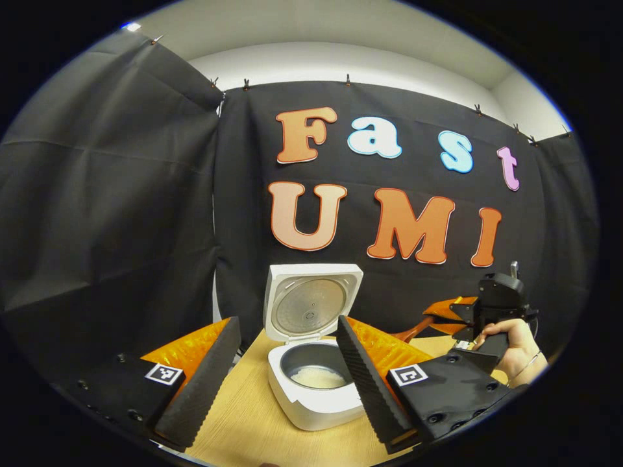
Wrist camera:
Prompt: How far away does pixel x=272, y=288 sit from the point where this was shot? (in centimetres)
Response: Roughly 41.6 cm

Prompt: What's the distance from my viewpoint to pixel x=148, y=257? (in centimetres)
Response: Roughly 52.6 cm

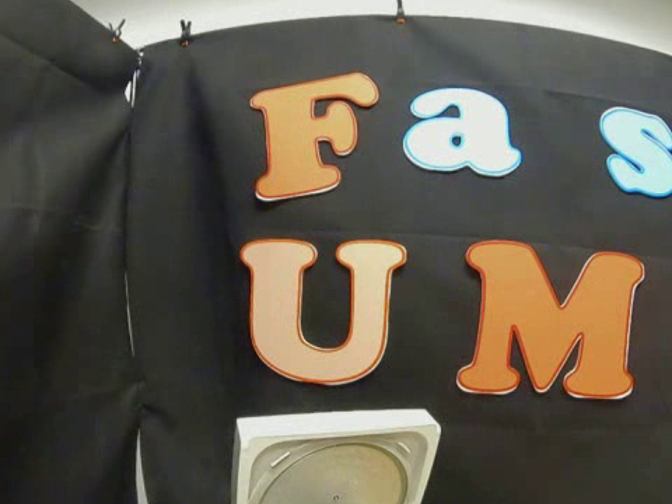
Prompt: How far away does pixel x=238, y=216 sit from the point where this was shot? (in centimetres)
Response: Roughly 94.5 cm

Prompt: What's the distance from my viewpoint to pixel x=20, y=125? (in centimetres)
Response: Roughly 65.1 cm

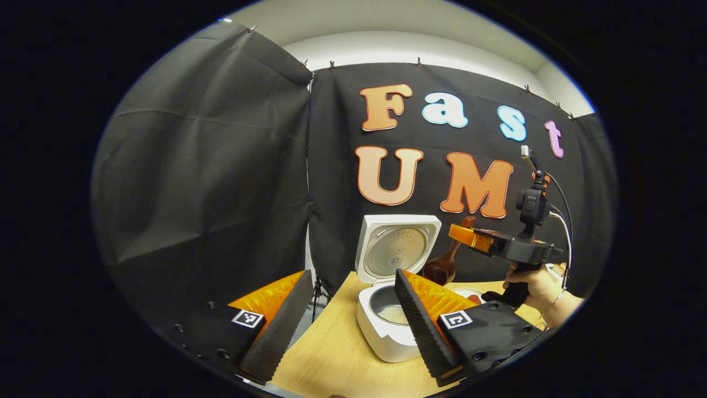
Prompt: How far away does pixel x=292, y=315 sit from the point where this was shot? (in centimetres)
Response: Roughly 9.2 cm

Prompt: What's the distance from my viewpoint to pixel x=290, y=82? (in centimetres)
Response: Roughly 70.9 cm

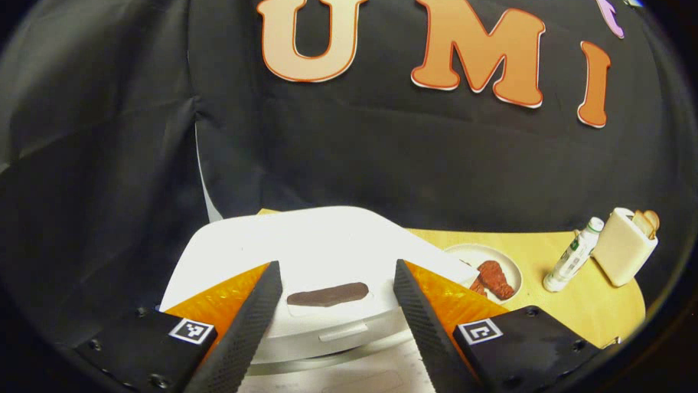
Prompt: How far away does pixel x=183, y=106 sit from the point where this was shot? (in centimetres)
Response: Roughly 61.5 cm

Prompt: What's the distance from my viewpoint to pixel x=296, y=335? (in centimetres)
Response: Roughly 13.1 cm

